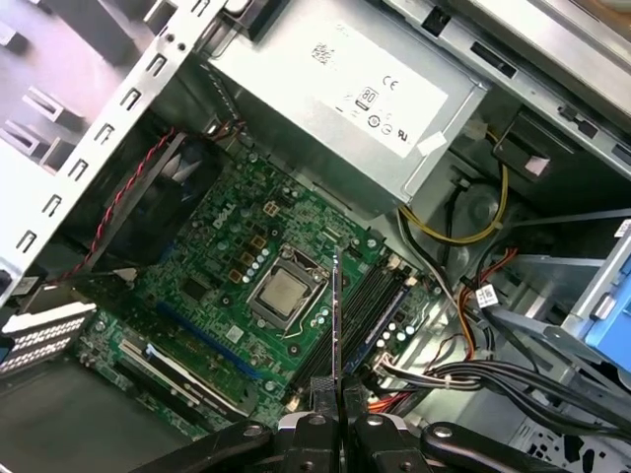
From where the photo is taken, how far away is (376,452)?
9.4 centimetres

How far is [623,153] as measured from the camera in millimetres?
202

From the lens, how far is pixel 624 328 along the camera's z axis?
197 millimetres

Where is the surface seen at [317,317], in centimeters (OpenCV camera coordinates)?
(0.4, 6.8, 34.5)

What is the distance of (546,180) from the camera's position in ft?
0.93

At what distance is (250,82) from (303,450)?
0.18 m

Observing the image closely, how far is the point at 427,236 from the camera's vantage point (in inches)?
14.06

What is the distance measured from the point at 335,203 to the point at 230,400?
185mm

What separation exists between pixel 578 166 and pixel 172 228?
0.28 m

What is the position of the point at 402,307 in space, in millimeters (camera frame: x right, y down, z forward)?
(80, 60, 350)

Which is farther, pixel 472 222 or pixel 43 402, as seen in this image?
pixel 472 222

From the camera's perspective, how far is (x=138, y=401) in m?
0.35

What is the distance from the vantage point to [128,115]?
0.20 m

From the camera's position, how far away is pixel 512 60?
202 millimetres

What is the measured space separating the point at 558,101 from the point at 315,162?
0.466 feet

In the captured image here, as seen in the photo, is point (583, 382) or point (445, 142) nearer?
point (445, 142)

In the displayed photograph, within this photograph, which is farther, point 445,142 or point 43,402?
point 43,402
